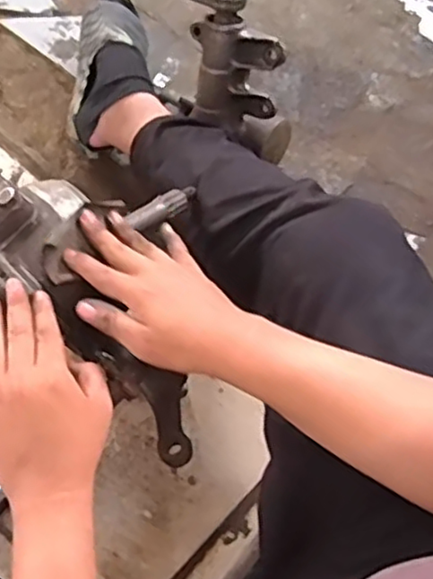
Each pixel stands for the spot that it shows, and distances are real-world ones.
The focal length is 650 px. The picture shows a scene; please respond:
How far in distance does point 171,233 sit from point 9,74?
63.7 centimetres

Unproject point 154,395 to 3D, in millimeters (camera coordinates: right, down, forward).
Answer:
(-59, 97, 596)

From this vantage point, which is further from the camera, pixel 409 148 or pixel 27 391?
pixel 409 148

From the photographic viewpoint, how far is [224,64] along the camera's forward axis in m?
0.86

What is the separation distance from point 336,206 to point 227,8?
303 millimetres

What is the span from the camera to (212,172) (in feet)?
2.57

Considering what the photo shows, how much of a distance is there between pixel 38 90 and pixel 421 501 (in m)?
0.88

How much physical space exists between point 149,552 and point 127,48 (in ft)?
2.34

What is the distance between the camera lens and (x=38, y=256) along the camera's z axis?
57.4 centimetres

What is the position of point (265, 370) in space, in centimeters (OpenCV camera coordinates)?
(3.6, 6.4, 53.0)

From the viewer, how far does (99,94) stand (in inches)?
37.84

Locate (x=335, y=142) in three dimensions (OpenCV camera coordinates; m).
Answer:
(0.181, -0.232, 1.061)

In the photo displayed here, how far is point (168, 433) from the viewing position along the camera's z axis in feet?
1.89

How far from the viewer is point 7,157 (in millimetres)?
1019

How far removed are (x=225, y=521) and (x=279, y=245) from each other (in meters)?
0.39

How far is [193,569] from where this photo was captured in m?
0.83

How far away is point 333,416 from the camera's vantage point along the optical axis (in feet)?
1.73

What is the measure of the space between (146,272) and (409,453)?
0.820 ft

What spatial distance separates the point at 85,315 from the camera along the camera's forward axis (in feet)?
1.79

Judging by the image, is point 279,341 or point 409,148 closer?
point 279,341
